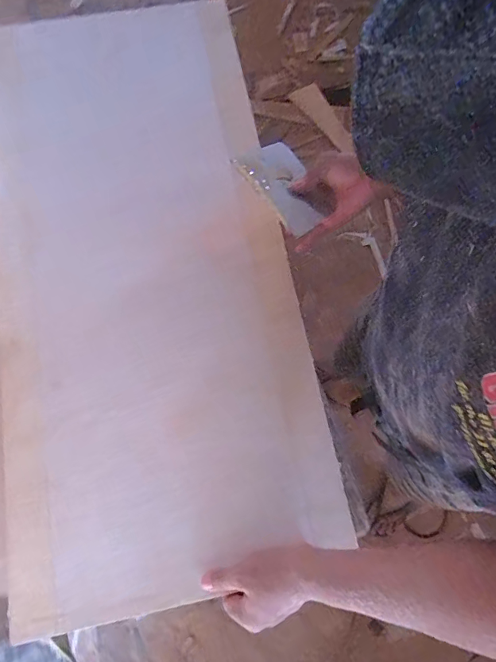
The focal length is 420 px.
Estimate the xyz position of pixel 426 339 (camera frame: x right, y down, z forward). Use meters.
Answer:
(0.144, 0.007, 0.341)

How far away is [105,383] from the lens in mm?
593

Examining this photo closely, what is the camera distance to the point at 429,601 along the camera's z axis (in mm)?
388

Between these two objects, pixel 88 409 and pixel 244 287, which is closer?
pixel 88 409

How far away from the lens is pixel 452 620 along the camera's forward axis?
1.214 ft

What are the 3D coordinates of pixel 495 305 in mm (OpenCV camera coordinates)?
(145, -15, 249)

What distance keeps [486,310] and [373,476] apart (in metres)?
1.173

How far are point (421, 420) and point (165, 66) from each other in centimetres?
82.4

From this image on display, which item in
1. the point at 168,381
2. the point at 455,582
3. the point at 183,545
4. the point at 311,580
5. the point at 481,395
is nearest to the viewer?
the point at 481,395

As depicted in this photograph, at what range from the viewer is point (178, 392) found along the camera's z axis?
60.2cm

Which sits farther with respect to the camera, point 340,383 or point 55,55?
point 340,383

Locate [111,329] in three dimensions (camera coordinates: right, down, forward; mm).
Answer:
(-198, -2, 613)

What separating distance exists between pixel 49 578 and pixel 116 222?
19.42 inches

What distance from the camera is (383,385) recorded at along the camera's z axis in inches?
17.13

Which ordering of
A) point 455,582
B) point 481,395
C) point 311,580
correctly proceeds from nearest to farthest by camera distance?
point 481,395, point 455,582, point 311,580

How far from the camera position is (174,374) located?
1.998 ft

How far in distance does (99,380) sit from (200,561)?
0.272 meters

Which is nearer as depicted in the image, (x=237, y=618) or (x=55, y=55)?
(x=237, y=618)

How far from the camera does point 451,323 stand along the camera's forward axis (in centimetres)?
30.0

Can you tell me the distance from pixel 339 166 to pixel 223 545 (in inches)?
20.48

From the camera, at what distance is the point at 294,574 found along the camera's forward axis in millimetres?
460

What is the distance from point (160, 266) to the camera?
64.9 cm

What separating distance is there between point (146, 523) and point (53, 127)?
68.3cm
